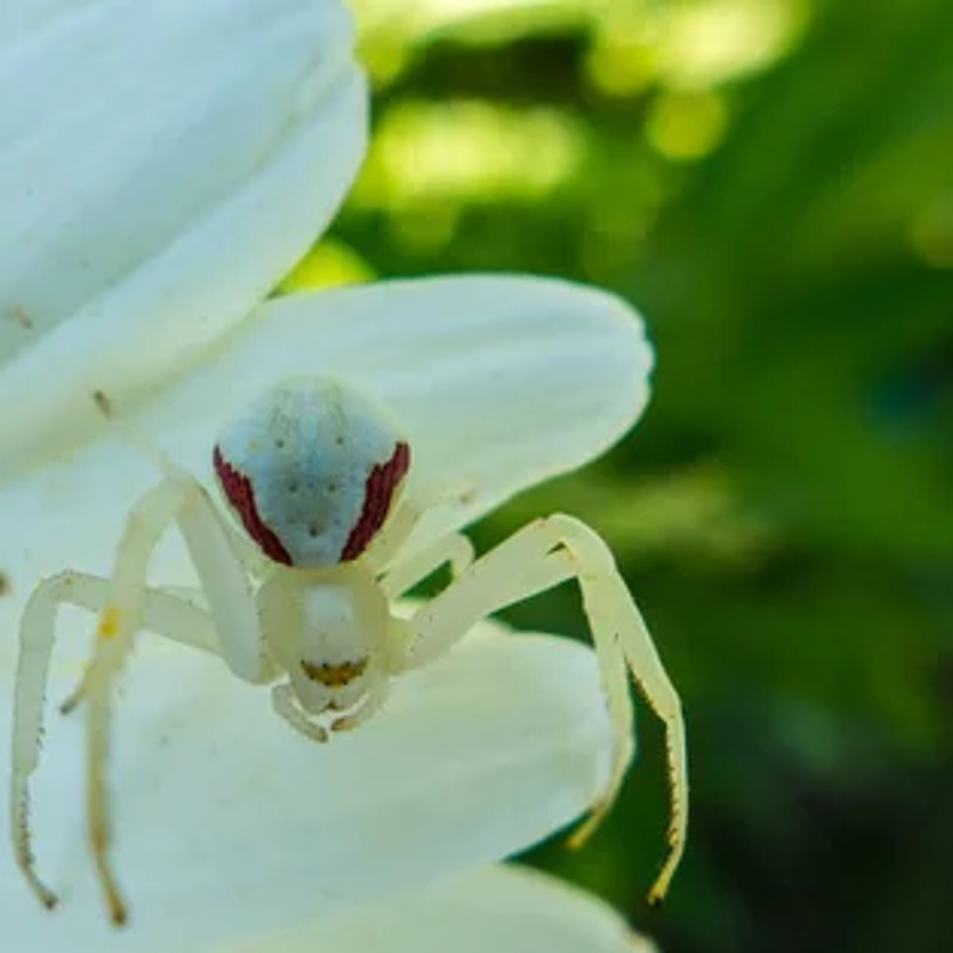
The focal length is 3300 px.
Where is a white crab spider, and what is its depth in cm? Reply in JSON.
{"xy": [315, 598], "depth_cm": 9.4}
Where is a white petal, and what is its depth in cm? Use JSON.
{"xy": [382, 339], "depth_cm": 9.6}
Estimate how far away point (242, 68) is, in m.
0.093
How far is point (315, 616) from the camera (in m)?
0.094
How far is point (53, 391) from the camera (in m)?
0.096
